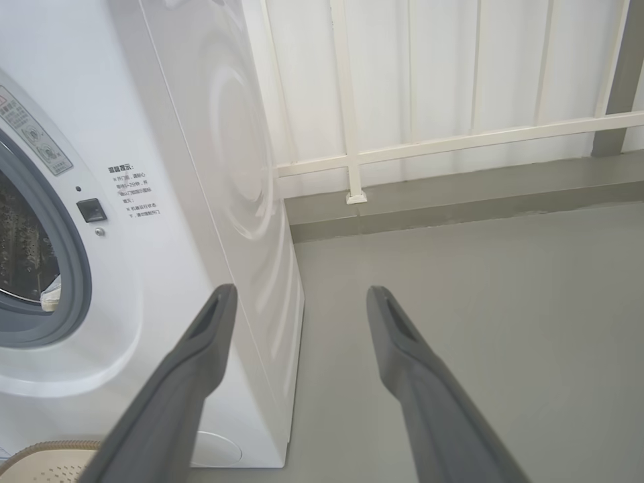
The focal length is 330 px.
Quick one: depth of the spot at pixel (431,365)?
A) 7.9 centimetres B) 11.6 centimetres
A
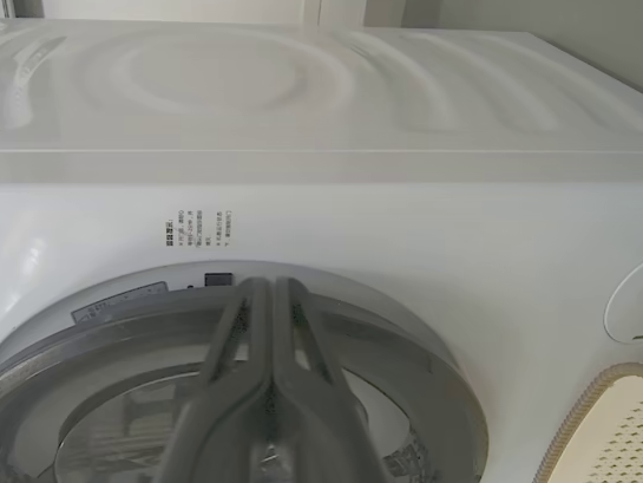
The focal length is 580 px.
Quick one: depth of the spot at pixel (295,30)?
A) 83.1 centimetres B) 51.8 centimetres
A
